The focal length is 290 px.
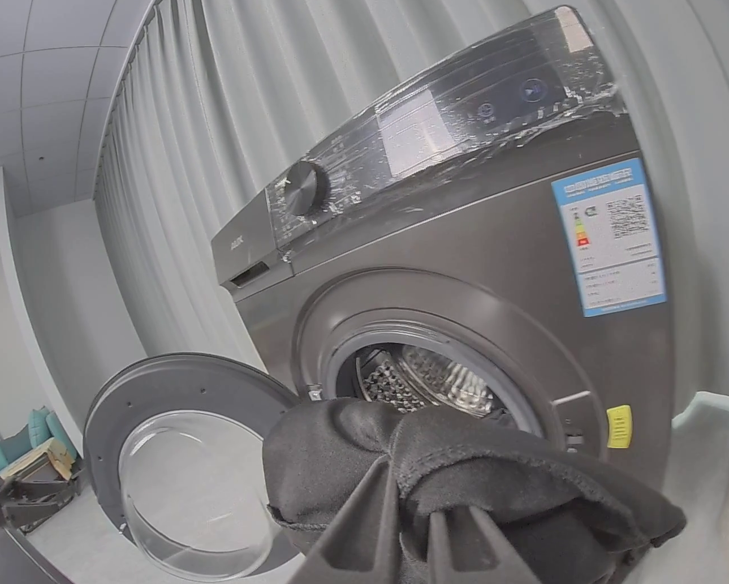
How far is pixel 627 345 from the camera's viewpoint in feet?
0.582

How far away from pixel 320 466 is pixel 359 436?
2.0cm

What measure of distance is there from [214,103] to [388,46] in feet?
2.827

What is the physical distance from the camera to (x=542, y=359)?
233 millimetres

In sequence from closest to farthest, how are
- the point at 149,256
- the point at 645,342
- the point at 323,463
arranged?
1. the point at 323,463
2. the point at 645,342
3. the point at 149,256

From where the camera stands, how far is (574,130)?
15.6 centimetres

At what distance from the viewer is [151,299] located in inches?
99.25

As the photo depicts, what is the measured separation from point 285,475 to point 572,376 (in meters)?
0.245

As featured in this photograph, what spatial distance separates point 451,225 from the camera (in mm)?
238

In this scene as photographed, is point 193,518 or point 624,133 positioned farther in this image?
point 193,518

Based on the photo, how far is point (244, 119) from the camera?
42.08 inches

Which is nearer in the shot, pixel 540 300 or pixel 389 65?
pixel 540 300

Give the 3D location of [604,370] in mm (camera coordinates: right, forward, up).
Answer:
(203, 195, -67)

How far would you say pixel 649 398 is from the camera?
0.173 meters

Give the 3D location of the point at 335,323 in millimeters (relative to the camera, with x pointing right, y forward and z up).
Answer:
(-39, 389, -42)

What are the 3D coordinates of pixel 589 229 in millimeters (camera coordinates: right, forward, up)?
(161, 174, 47)

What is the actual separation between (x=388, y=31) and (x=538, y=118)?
0.852 metres

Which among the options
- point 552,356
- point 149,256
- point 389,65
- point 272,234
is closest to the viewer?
point 552,356

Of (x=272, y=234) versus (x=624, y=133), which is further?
(x=272, y=234)

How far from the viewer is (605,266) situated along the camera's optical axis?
174 millimetres

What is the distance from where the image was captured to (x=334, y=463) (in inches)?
3.98

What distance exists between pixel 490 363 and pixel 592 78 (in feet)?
0.840

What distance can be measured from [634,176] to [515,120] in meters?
0.093
